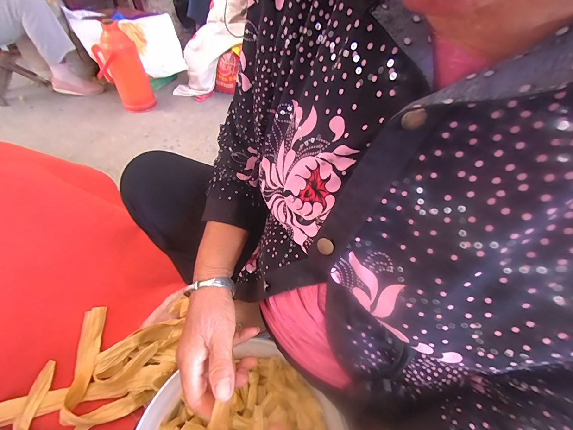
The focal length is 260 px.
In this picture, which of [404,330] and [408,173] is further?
[404,330]

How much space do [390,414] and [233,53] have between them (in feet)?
4.901

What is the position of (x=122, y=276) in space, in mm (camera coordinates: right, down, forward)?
(-398, 149, 621)

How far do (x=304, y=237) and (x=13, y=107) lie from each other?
1.893 m

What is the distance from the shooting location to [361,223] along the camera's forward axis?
167mm

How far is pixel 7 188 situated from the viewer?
55.8 cm

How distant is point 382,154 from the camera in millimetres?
147

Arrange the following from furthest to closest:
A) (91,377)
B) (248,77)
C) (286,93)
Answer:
(91,377), (248,77), (286,93)

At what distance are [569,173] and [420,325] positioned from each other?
112mm

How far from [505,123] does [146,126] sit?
1.429 meters

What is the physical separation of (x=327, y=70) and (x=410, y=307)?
0.536 ft

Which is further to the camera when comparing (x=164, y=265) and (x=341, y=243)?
(x=164, y=265)

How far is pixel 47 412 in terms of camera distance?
449mm

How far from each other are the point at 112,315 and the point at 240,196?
0.499 metres

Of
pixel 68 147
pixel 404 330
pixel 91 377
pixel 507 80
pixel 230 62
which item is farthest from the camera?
pixel 230 62

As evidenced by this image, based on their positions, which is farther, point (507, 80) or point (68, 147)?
point (68, 147)

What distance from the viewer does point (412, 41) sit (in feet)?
0.405

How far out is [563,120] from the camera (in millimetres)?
105

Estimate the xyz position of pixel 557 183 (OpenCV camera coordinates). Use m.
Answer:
(0.115, -0.013, 0.109)

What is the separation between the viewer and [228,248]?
0.984ft

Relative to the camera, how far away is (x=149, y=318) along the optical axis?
571mm

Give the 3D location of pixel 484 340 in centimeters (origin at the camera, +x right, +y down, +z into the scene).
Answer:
(11.9, 7.6, 15.4)

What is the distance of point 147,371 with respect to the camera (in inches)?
18.76
